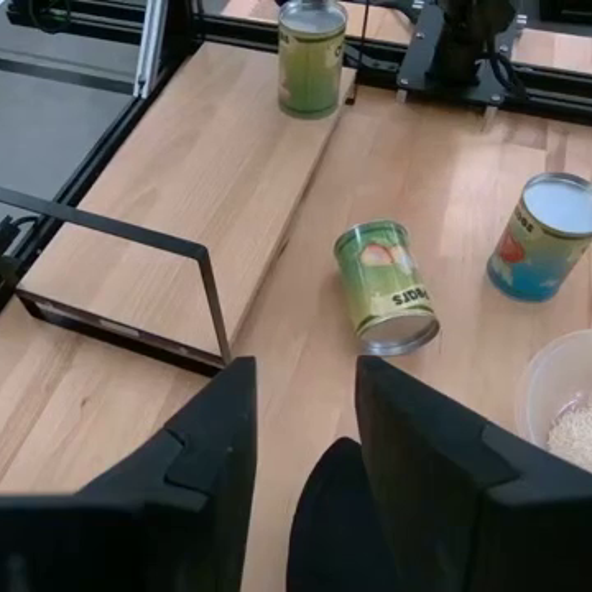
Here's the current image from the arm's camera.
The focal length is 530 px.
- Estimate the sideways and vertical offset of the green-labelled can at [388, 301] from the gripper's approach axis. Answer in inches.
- The sideways and vertical offset from the gripper's axis to the green-labelled can at [388, 301] is 3.5 in right and 3.7 in down.
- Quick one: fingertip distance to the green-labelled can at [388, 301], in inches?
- The Euclidean distance from the gripper fingertips to the green-labelled can at [388, 301] is 12.6 in.
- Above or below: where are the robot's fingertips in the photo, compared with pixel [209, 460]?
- In the photo, the robot's fingertips are above pixel [209, 460].
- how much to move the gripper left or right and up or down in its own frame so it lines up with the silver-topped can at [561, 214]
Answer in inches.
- The alignment correction needed for the silver-topped can at [561, 214] in the gripper's own frame is 8.9 in right and 1.2 in down.
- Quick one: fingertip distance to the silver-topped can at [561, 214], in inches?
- The Euclidean distance from the gripper fingertips to the silver-topped can at [561, 214] is 15.4 in.
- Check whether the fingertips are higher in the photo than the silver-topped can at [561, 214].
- No.
